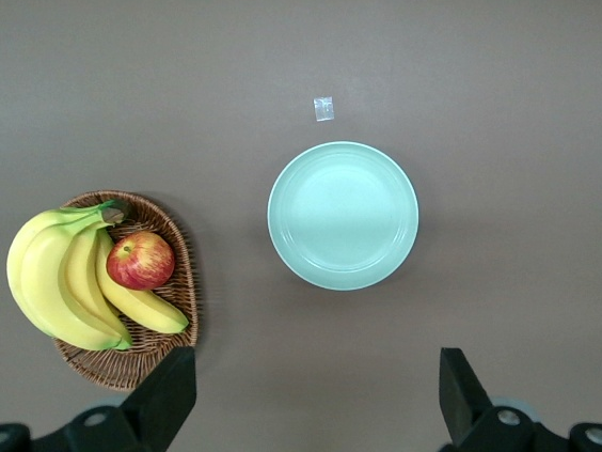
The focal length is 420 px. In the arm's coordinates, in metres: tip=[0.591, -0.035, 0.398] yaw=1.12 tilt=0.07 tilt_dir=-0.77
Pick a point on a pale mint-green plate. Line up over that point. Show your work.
Pale mint-green plate: pixel (343, 203)
Spot straight below the gripper: (344, 200)
Gap right in the image ≈ -0.001 m
Gap up in the image ≈ -0.004 m
Image right, in the arm's axes = (cos(yaw), sin(yaw)) = (cos(1.12), sin(1.12)) = (0.436, 0.900)
Image up, in the arm's axes = (-sin(yaw), cos(yaw)) = (-0.900, 0.436)
Move = gap right × image right + gap up × image up = -0.001 × (0.436, 0.900) + (-0.004) × (-0.900, 0.436) = (0.003, -0.003) m
New position = tip + move = (0.591, -0.035) + (0.003, -0.003) = (0.594, -0.038) m
Distance to move = √(0.003² + (-0.003)²) = 0.004 m
Lined up before the move (within 0.02 m)? 0.004 < 0.02, so yes
